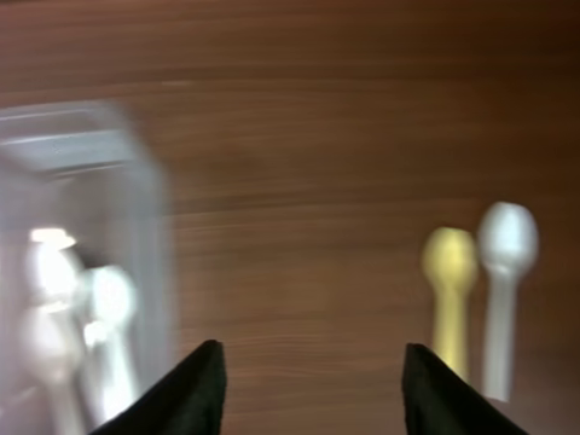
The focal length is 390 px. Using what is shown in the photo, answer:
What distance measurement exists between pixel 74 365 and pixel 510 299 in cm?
38.0

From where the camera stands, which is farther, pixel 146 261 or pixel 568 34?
pixel 568 34

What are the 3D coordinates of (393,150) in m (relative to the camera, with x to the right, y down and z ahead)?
(0.098, -0.063, 0.364)

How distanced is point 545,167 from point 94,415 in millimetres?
456

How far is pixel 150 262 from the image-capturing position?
351 mm

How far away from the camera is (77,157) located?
0.369 meters

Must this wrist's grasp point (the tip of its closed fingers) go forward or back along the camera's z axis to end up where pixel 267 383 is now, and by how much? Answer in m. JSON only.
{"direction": "forward", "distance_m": 0.236}

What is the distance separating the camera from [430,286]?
1.118 ft

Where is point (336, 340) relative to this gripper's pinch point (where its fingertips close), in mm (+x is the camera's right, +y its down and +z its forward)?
(35, 71, 241)

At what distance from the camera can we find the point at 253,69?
382 mm

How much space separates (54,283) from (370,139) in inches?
12.16

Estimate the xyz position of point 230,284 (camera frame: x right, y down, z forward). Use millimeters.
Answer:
(-51, 59, 346)

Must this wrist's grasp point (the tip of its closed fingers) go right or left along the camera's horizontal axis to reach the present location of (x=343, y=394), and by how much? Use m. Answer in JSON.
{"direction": "right", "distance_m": 0.040}

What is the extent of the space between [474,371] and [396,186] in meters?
0.175

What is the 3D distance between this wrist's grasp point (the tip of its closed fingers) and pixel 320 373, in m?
0.257

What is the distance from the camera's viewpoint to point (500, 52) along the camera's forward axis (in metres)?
0.380

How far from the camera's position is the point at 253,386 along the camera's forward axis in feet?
1.086

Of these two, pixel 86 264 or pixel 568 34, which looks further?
pixel 568 34

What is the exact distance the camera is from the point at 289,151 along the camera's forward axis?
366 mm

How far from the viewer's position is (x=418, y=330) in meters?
0.335

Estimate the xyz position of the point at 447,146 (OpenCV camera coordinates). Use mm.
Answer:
(150, -67, 363)

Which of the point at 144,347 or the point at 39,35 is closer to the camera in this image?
the point at 144,347

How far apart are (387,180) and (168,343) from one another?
24.0 cm

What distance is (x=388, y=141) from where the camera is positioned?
36.6 cm

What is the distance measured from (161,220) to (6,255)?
13.7 centimetres
